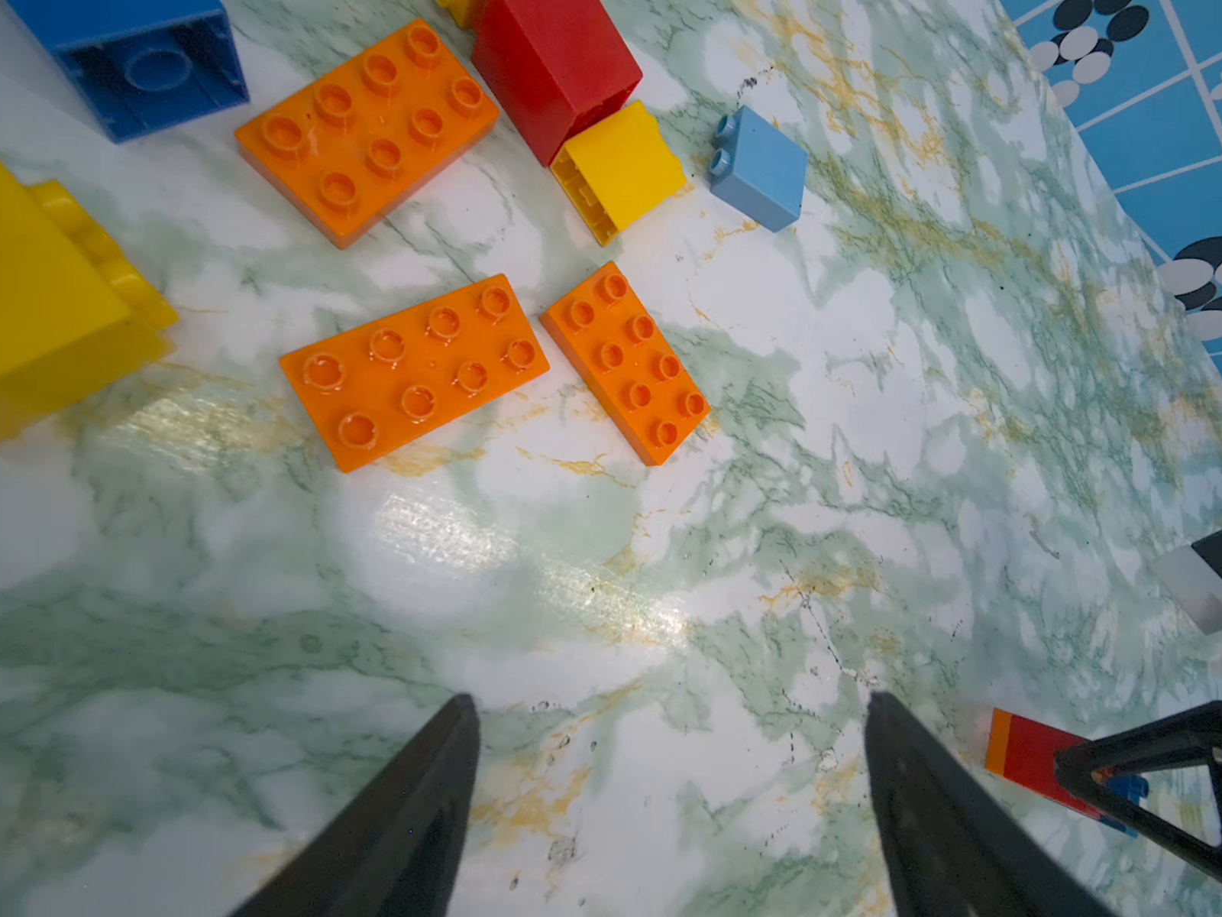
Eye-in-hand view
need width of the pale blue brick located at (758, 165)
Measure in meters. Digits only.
0.045

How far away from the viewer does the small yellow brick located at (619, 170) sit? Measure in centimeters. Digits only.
18.0

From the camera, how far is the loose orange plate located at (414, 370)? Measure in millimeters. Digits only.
147

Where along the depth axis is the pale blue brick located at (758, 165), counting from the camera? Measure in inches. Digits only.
8.5

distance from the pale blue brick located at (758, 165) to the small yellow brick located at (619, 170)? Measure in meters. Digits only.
0.068

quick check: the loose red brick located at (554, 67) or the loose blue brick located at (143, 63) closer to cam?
loose blue brick

